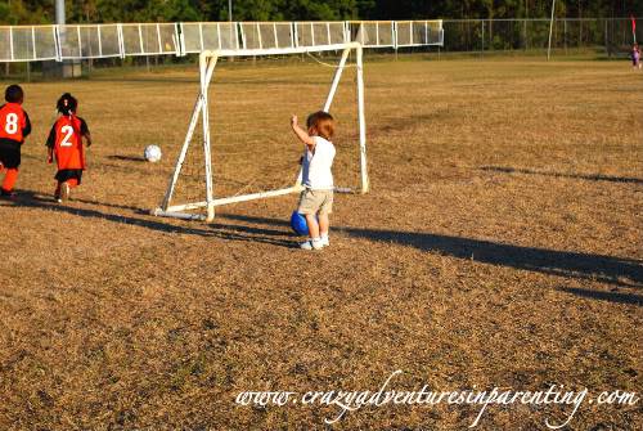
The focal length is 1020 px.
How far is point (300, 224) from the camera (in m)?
9.633
